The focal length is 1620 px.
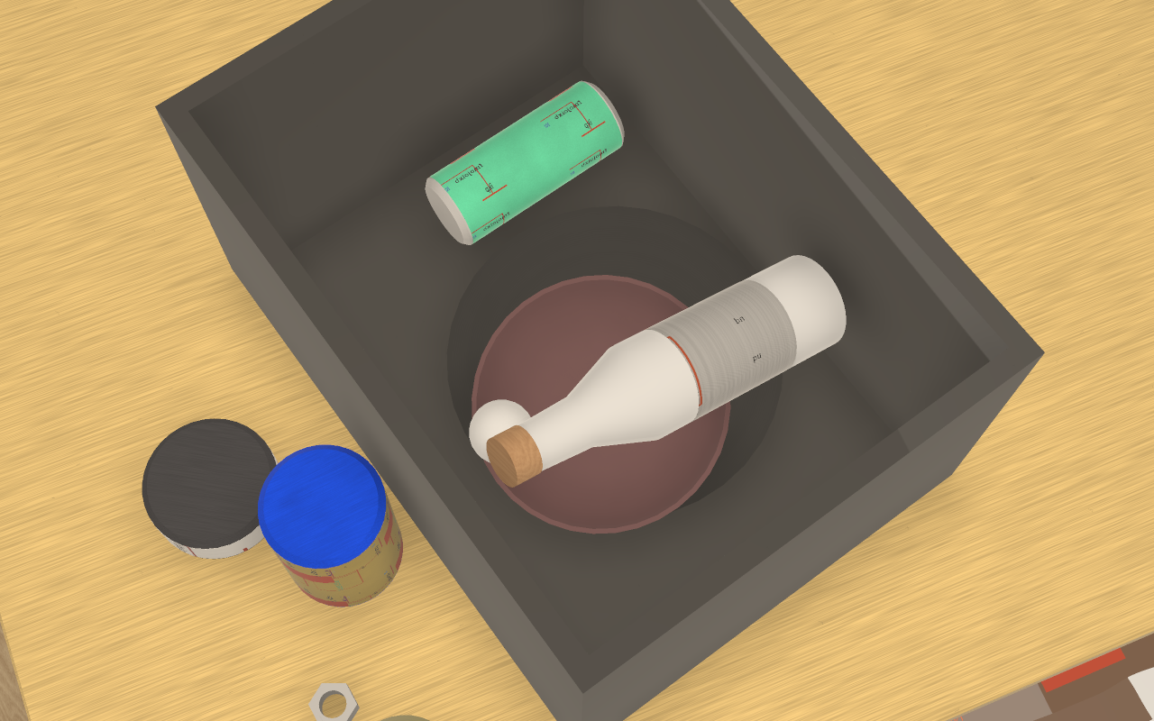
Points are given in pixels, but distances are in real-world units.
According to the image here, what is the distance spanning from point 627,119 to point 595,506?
0.292m

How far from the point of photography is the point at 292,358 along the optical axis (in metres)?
1.078

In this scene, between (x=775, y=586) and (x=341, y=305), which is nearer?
(x=775, y=586)

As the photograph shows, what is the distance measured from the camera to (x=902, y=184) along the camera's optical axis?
44.36 inches

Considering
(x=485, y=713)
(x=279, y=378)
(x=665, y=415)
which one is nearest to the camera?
(x=665, y=415)

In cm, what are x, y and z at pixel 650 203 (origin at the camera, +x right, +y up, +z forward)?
(5.1, 10.9, 111.7)

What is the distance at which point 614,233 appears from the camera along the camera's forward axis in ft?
3.577

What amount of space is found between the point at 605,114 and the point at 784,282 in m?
0.204

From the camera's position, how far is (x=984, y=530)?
1.038 metres

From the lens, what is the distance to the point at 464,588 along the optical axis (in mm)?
1002

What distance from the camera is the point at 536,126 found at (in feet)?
3.540

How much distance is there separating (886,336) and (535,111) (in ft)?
0.949

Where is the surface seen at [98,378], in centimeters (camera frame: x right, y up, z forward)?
(-31.7, -1.2, 107.2)

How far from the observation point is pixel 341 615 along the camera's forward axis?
40.03 inches

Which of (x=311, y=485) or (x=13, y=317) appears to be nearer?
(x=311, y=485)

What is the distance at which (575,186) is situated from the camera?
112.2 centimetres

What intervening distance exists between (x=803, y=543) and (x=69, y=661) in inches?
18.48
